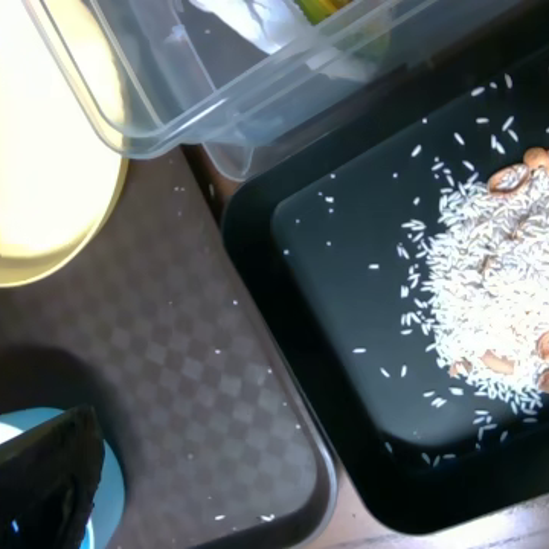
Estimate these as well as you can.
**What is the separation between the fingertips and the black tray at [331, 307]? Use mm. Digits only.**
173

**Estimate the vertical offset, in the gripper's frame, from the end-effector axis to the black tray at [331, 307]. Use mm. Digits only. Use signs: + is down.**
57

